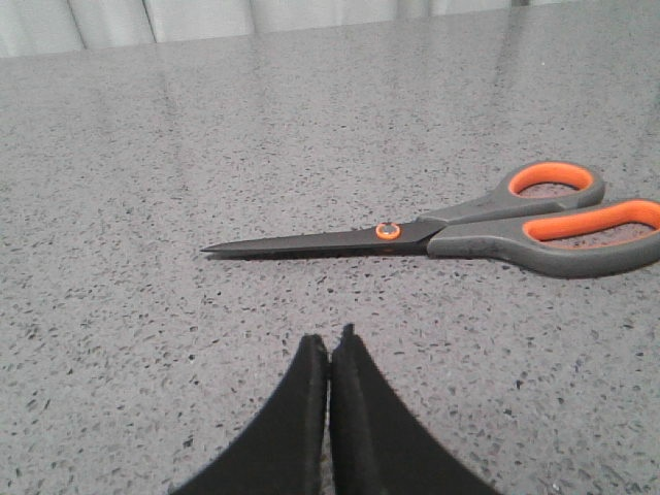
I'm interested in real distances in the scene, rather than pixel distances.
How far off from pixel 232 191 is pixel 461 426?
16.9cm

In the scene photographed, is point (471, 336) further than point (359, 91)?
No

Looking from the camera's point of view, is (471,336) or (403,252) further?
(403,252)

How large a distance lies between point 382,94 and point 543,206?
0.609ft

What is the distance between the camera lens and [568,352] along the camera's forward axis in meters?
0.168

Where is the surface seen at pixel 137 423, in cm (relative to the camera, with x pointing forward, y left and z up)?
(15.5, 5.8, -5.9)

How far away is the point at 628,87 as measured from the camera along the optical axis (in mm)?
358

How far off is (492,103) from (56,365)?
0.299 m

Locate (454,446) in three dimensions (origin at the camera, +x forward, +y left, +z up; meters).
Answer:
(0.143, -0.034, -0.061)

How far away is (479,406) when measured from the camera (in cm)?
15.3

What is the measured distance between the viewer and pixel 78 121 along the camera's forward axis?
1.194 ft

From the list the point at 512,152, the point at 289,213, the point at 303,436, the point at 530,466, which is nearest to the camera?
the point at 303,436

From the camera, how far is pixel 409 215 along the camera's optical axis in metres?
0.242

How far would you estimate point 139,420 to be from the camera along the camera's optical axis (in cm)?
15.6

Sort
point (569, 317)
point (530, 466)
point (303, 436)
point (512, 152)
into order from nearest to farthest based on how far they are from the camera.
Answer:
point (303, 436), point (530, 466), point (569, 317), point (512, 152)

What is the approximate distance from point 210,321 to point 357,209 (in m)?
0.092

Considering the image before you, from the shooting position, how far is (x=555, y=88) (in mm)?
364

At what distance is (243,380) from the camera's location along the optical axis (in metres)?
0.166

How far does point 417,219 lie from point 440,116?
136mm

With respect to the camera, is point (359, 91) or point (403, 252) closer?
point (403, 252)

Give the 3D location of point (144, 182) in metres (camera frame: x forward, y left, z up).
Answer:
(0.283, 0.103, 0.025)

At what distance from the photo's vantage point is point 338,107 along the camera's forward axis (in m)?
0.360

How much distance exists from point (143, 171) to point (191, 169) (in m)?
0.027
